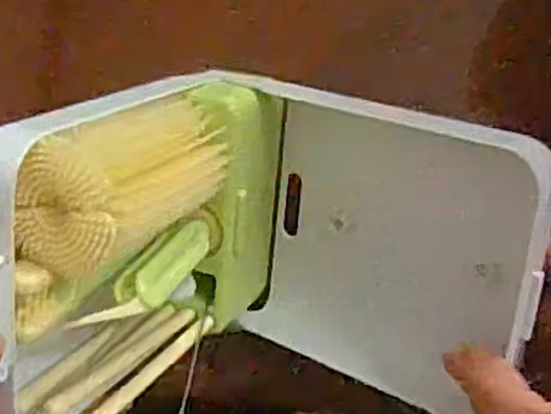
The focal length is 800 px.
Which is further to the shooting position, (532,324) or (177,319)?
(177,319)

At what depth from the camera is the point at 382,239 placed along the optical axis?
35.2 centimetres

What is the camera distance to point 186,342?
1.118ft

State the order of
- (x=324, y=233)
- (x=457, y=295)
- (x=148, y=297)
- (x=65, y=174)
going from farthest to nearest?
(x=324, y=233) > (x=457, y=295) > (x=148, y=297) > (x=65, y=174)

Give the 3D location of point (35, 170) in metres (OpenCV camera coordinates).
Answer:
(-0.076, -0.011, 0.248)

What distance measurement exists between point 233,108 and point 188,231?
0.054m

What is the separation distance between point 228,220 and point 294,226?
0.153 feet

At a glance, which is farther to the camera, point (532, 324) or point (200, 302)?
point (200, 302)

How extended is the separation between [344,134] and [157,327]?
0.117m

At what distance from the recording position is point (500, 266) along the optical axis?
0.314 m

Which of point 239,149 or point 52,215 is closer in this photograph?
point 52,215

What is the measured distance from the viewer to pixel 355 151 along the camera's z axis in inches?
13.76

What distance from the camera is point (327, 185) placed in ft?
1.189

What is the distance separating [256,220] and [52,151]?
5.51 inches

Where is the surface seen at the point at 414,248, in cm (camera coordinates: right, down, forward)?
(5.8, 1.7, 34.3)

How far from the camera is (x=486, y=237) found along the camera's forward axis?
0.316m

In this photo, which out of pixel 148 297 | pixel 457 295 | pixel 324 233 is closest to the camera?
pixel 148 297

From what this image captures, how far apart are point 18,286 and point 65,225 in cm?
2.6

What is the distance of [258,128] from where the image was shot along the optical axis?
34.6cm

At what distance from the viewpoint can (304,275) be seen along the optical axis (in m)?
0.379

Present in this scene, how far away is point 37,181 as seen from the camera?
9.80 inches

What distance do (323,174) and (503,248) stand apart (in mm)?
88

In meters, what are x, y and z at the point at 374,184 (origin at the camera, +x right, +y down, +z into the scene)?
(0.042, -0.010, 0.349)
